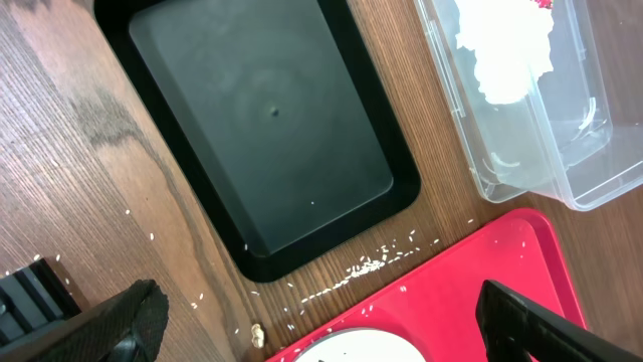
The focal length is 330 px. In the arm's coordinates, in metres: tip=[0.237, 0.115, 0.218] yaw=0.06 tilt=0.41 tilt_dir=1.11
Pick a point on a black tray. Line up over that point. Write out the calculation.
Black tray: at (251, 71)
Spot straight below the gripper: (271, 191)
Error right in the picture ≈ -0.018 m
Error up in the picture ≈ 0.113 m
Picture right, in the arm's axes = (cos(yaw), sin(yaw)) = (cos(0.06), sin(0.06)) = (0.998, 0.060)
Picture up, in the arm's axes = (-sin(yaw), cos(yaw)) = (-0.060, 0.998)
Move = error right × picture right + error up × picture up = -0.018 × (0.998, 0.060) + 0.113 × (-0.060, 0.998) = (-0.025, 0.112) m
Goal = tip + move = (0.237, 0.115) + (-0.025, 0.112) = (0.212, 0.227) m
Distance to move = √((-0.025)² + 0.112²) = 0.115 m
Already lined up (within 0.02 m)? 0.115 ≥ 0.02, so no
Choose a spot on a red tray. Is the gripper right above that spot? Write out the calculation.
Red tray: at (423, 308)
Spot straight below the gripper: (271, 191)
Error right in the picture ≈ 0.172 m
Error up in the picture ≈ -0.138 m
Picture right, in the arm's axes = (cos(yaw), sin(yaw)) = (cos(0.06), sin(0.06)) = (0.998, 0.060)
Picture up, in the arm's axes = (-sin(yaw), cos(yaw)) = (-0.060, 0.998)
Move = error right × picture right + error up × picture up = 0.172 × (0.998, 0.060) + (-0.138) × (-0.060, 0.998) = (0.180, -0.127) m
Goal = tip + move = (0.237, 0.115) + (0.180, -0.127) = (0.417, -0.012) m
Distance to move = √(0.180² + (-0.127)²) = 0.220 m
Lined up (within 0.02 m)? 0.220 ≥ 0.02, so no
